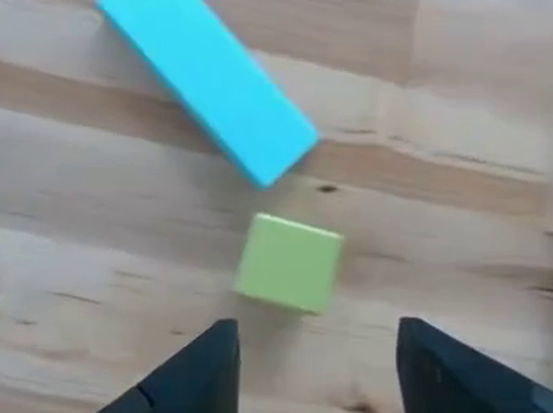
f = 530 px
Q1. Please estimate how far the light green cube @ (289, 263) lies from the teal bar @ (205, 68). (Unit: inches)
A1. Straight line: 3.1 inches.

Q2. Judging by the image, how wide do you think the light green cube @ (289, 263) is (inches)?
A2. Somewhere near 1.3 inches.

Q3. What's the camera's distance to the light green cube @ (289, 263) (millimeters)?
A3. About 183 millimeters from the camera.

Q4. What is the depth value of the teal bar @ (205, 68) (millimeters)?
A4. Roughly 193 millimeters from the viewpoint.

